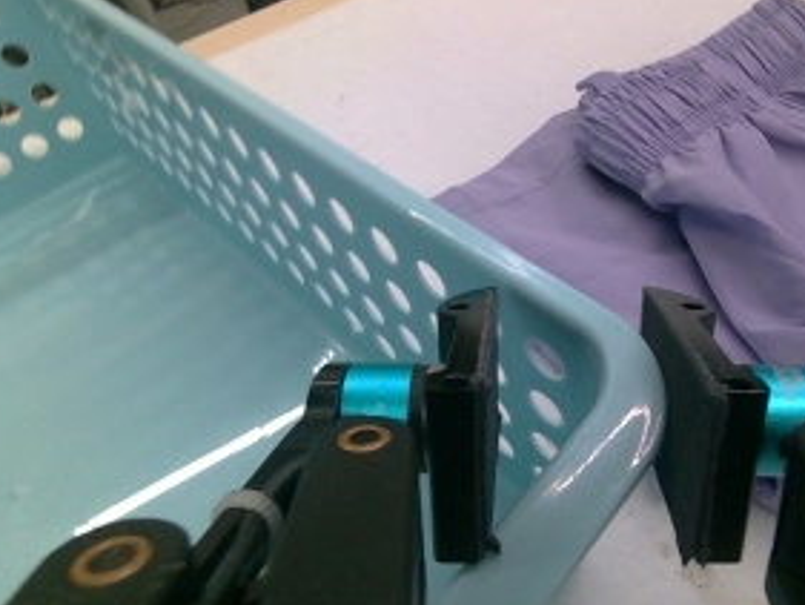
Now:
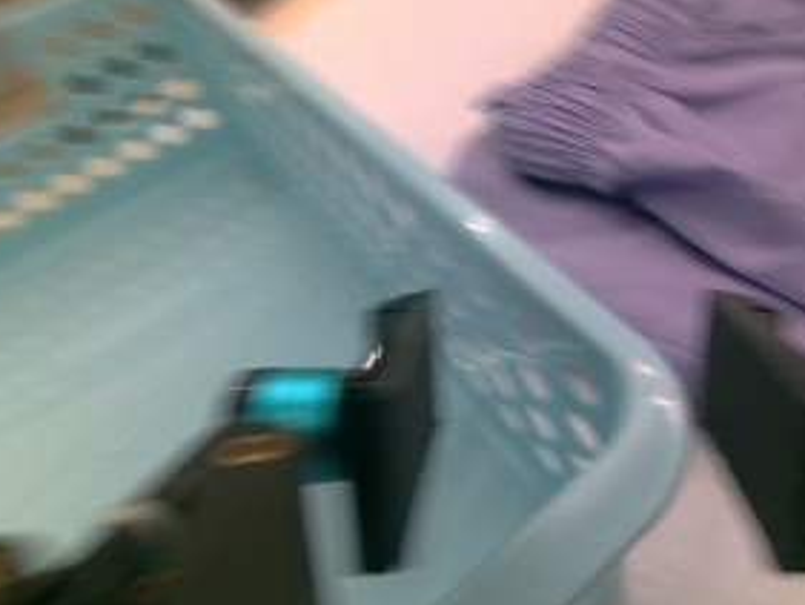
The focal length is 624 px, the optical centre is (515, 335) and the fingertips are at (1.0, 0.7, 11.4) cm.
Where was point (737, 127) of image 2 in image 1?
out of view
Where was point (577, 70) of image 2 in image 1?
[683, 79]
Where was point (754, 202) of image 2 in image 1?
[777, 265]
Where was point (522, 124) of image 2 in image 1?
[602, 116]
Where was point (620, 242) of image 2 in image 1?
[646, 258]
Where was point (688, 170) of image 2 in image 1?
[727, 212]
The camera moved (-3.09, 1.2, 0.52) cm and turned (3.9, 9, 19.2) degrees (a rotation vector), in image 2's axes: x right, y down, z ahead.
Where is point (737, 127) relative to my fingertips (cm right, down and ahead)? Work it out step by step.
In image 1: out of view, so can't triangulate
Depth ≈ 21.6 cm
Right of the camera = (x − centre x) × depth / focal length = (737 − 515) × 21.6 / 624 = 7.7 cm
Down from the camera = (y − centre y) × depth / focal length = (127 − 335) × 21.6 / 624 = -7.2 cm
From the fingertips = (right, down, depth) − fingertips = (7.7, -7.2, 21.6) − (1.0, 0.7, 11.4) = (6.7, -7.9, 10.2) cm
Between the fingers? no
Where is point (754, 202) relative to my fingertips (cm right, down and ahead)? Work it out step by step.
In image 1: (777, 265)
Lens distortion: small
With the camera's turn undone = (777, 265) rotated by (-3.9, -9, -19.2) degrees = (640, 248)
Parallax in x = 640 − 754 = -114 px
Pixels from centre = 640 − 515 = 125 px
Depth = (focal length × move right − pixels from centre × move ahead) / parallax = (624 × (-3.09) − 125 × 0.52) / (-114) = (-1928.16 − 65) / (-114) = -1993.16 / (-114) = 17.5 cm
Right of the camera = (x − centre x) × depth / focal length = (754 − 515) × 17.5 / 624 = 6.7 cm
Down from the camera = (y − centre y) × depth / focal length = (202 − 335) × 17.5 / 624 = -3.7 cm
From the fingertips = (right, down, depth) − fingertips = (6.7, -3.7, 17.5) − (1.0, 0.7, 11.4) = (5.7, -4.4, 6.1) cm
Between the fingers? no
